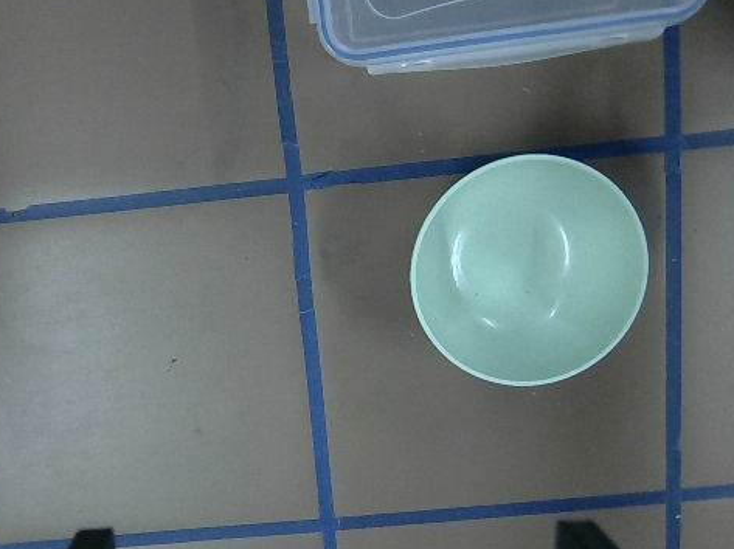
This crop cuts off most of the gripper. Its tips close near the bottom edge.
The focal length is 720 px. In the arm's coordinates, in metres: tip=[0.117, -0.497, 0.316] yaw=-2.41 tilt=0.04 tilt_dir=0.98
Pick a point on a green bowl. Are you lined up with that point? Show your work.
Green bowl: pixel (528, 276)
Spot straight below the gripper: (316, 308)
Gap right in the picture ~ 0.136 m
Gap up in the picture ~ 0.019 m
Picture right, in the arm's axes = (cos(yaw), sin(yaw)) = (cos(-2.41), sin(-2.41)) = (-0.744, -0.668)
Picture up, in the arm's axes = (-sin(yaw), cos(yaw)) = (0.668, -0.744)
Move = gap right * picture right + gap up * picture up = 0.136 * (-0.744, -0.668) + 0.019 * (0.668, -0.744) = (-0.088, -0.105) m
New position = tip + move = (0.117, -0.497) + (-0.088, -0.105) = (0.029, -0.602) m
Length of the move = sqrt((-0.088)**2 + (-0.105)**2) = 0.137 m
Lined up (within 0.02 m)? 0.137 >= 0.02, so no
